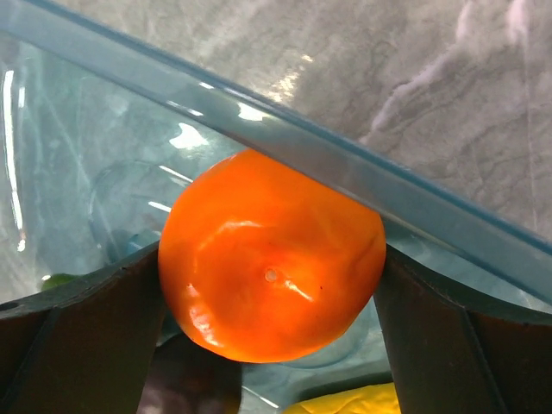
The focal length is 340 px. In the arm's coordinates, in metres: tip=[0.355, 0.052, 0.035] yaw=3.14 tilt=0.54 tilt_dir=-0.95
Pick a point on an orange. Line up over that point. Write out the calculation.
Orange: at (272, 258)
Going straight down, the gripper lands at: (270, 247)
Gap right in the image ≈ 0.016 m
Gap up in the image ≈ 0.021 m, after correcting for the viewing angle (in raw pixels, the point is below the landing spot)
Image right, in the arm's axes = (cos(yaw), sin(yaw)) = (cos(3.14), sin(3.14)) = (-1.000, 0.002)
Image up, in the arm's axes = (-sin(yaw), cos(yaw)) = (-0.002, -1.000)
Move = gap right × image right + gap up × image up = 0.016 × (-1.000, 0.002) + 0.021 × (-0.002, -1.000) = (-0.016, -0.021) m
New position = tip + move = (0.355, 0.052) + (-0.016, -0.021) = (0.339, 0.031) m
Length of the move = √((-0.016)² + (-0.021)²) = 0.026 m
Lined up before the move (within 0.02 m)? 0.026 ≥ 0.02, so no
